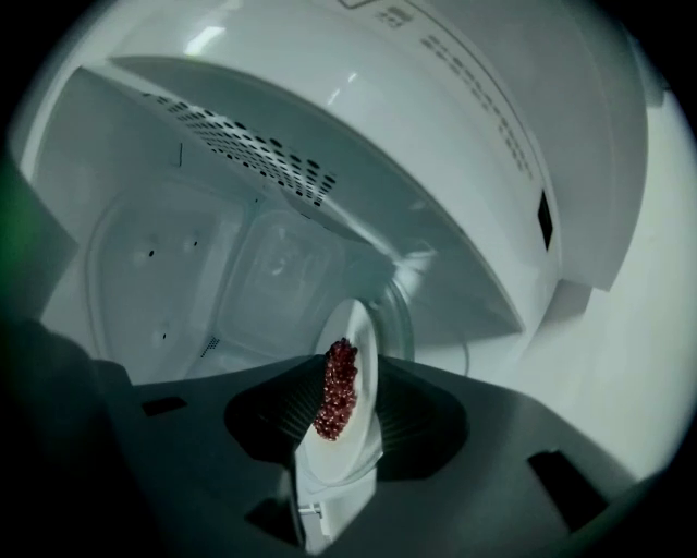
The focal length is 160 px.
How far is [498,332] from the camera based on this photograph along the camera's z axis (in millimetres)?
61

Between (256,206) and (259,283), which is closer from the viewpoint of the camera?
(256,206)

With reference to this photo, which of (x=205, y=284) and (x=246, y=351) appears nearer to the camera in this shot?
(x=205, y=284)

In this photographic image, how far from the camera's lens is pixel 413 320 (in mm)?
112

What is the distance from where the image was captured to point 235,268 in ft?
0.801

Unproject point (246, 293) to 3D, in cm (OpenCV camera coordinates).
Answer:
(-18.4, 2.9, 27.0)

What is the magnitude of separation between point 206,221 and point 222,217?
0.080 ft

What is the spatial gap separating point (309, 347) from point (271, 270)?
151 mm

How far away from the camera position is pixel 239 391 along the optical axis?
46 mm

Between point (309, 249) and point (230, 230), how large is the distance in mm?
124

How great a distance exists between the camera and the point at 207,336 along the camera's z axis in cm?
23.6

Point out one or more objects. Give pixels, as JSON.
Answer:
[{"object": "food", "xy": [340, 389]}, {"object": "plate", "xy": [363, 351]}]

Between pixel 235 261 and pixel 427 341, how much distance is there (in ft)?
0.924

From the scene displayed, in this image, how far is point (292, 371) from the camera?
0.073m

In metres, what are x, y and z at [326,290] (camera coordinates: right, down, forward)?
(-0.040, 0.023, 0.292)

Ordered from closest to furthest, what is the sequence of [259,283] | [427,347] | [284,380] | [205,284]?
[284,380] < [427,347] < [205,284] < [259,283]

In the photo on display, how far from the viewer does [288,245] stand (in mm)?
259

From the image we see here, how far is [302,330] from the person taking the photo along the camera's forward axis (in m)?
0.308
